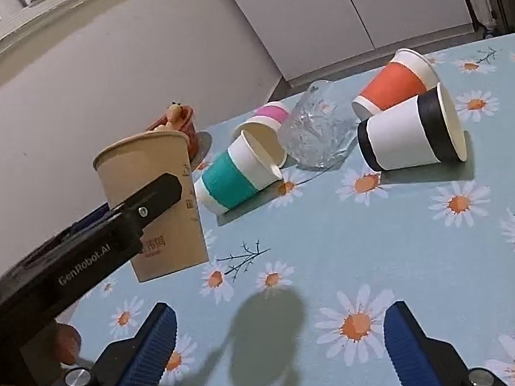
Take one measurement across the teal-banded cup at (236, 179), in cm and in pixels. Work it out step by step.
True size ≈ 6.1 cm
Endpoints: (216, 159), (252, 195)
Size in pixels = √((252 - 216)² + (195 - 159)²) = 51 px
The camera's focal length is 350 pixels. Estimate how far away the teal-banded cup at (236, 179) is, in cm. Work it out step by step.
Depth = focal length × true size / size in pixels = 350 × 6.1 / 51 = 41.9 cm
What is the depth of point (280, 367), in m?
0.255
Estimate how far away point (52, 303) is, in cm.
11.8
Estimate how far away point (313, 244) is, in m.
0.329
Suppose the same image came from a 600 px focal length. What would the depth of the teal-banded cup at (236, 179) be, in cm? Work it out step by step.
Depth = focal length × true size / size in pixels = 600 × 6.1 / 51 = 71.8 cm
